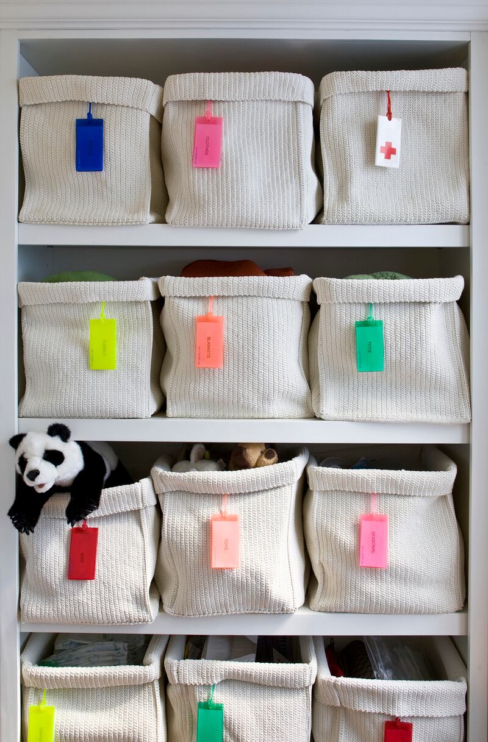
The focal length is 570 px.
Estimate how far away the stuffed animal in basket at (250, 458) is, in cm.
141.3
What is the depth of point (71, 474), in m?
1.295
